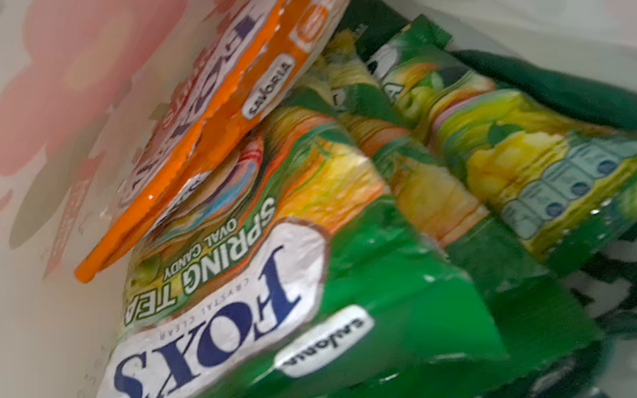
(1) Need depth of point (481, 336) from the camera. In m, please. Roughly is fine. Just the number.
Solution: 0.11
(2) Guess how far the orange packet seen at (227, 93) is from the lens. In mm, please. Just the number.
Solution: 145
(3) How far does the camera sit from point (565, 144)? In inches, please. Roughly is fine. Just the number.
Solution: 7
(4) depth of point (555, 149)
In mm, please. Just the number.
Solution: 166
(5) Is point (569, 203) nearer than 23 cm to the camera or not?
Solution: yep
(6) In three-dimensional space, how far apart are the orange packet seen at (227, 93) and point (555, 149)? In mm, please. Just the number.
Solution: 106
